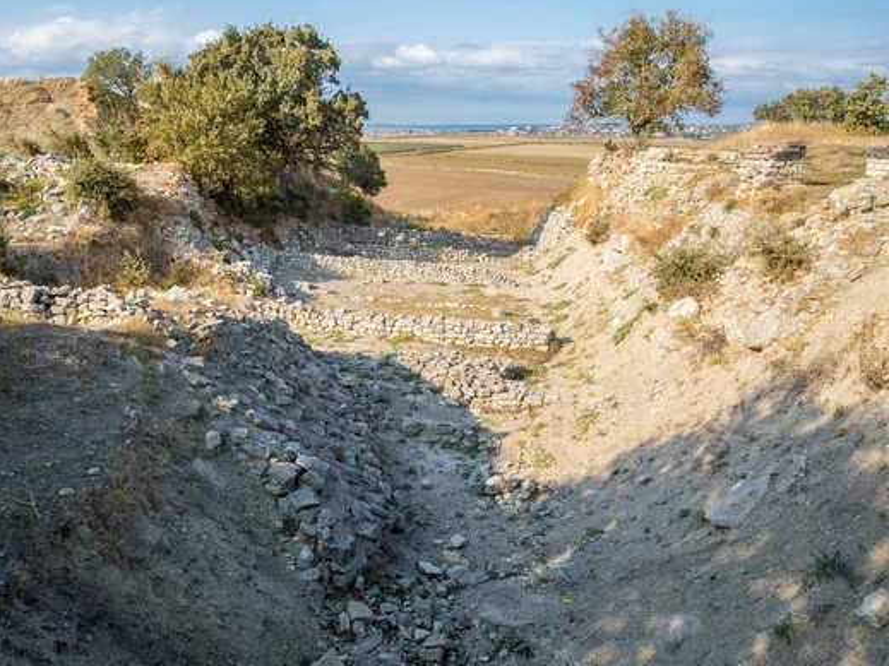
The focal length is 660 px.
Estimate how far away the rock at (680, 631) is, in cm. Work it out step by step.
Edge pixels: (662, 642), (695, 616)
True size ≈ 34.5 cm
Size in pixels = √((695 − 662)² + (642 − 616)²) = 42 px
Depth = focal length × true size ÷ size in pixels = 660 × 34.5 ÷ 42 = 542.1 cm
